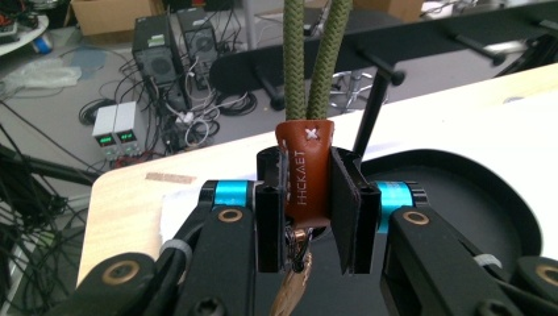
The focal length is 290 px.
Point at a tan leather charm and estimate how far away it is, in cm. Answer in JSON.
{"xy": [304, 134], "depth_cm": 8.6}
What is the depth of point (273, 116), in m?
1.548
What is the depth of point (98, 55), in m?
2.110
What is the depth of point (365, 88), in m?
1.490
